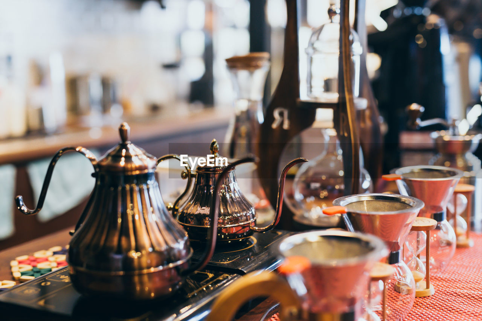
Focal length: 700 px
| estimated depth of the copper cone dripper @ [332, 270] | 675mm. |
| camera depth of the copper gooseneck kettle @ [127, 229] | 798mm. |
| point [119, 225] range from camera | 800mm. |
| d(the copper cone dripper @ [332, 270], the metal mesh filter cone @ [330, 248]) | 64mm. |
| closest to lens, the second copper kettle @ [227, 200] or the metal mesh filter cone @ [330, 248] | The metal mesh filter cone. |
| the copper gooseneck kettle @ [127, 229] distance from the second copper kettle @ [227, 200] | 213mm. |
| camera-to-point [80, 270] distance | 799mm. |
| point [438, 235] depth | 1037mm. |
